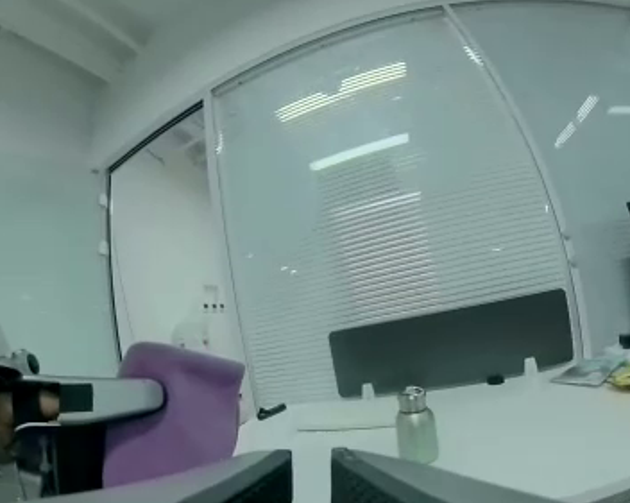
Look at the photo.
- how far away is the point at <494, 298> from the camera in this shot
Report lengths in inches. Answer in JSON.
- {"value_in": 30.9}
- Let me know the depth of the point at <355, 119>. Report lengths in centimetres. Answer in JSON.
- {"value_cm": 110.5}
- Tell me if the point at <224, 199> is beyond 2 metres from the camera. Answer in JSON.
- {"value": false}
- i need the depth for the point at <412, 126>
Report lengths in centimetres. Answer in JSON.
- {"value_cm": 101.7}
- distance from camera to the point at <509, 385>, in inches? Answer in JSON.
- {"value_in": 25.0}
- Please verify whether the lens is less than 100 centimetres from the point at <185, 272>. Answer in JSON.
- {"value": false}
